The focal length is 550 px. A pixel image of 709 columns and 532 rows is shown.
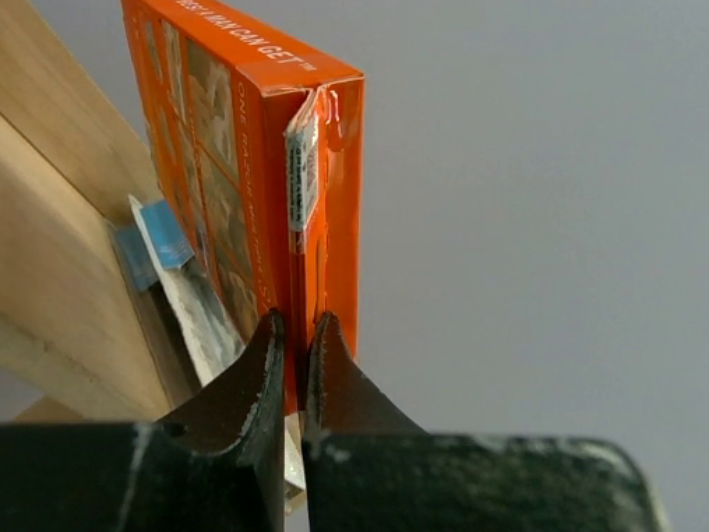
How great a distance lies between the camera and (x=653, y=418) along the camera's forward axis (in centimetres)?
60.3

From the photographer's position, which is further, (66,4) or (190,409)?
(66,4)

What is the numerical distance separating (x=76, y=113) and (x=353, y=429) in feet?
1.016

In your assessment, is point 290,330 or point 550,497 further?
point 290,330

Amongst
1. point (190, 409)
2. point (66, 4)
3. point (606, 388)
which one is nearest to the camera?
point (190, 409)

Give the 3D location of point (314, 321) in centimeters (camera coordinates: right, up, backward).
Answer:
(-1.0, -1.4, -13.6)

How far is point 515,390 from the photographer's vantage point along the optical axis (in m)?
0.564

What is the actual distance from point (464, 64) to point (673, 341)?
0.359 metres

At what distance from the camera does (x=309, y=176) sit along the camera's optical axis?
0.113 m

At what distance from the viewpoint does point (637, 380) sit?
1.929 feet

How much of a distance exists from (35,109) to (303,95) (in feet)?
0.851

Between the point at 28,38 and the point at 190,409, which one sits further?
the point at 28,38

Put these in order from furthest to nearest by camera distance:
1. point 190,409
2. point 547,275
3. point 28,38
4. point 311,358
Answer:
point 547,275
point 28,38
point 311,358
point 190,409

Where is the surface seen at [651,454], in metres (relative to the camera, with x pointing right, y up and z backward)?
(0.324, -0.206, -0.613)

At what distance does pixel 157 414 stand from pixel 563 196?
430 millimetres

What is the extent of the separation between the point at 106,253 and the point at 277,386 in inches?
9.97

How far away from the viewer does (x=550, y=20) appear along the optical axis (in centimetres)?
49.1

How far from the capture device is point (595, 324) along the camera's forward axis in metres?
0.563

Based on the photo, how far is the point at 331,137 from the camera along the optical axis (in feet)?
0.395

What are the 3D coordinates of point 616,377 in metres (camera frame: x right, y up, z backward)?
(0.272, -0.116, -0.583)

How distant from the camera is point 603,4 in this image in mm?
492

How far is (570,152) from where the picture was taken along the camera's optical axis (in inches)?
20.35

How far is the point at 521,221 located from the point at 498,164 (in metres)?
0.059
